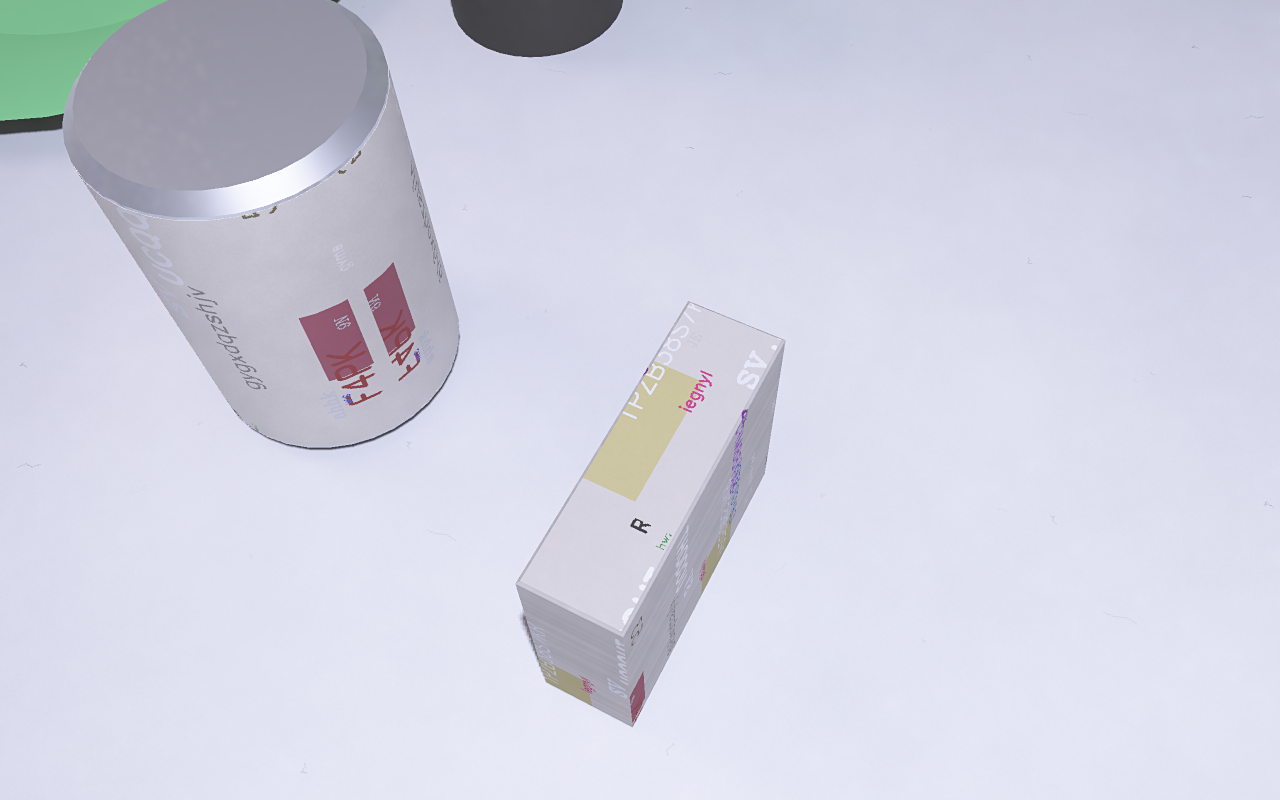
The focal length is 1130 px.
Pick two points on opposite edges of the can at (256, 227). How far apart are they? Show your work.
Real span ~ 7.2 cm
Endpoints: (157, 292), (405, 131)
Span in the image = sqrt((405 - 157)**2 + (292 - 131)**2) = 296 px
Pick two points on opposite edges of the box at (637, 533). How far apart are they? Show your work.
Real span ~ 10.3 cm
Endpoints: (557, 687), (746, 324)
Span in the image = sqrt((746 - 557)**2 + (687 - 324)**2) = 409 px
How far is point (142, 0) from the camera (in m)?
0.430
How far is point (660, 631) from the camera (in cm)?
26.7
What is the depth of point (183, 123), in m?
0.249
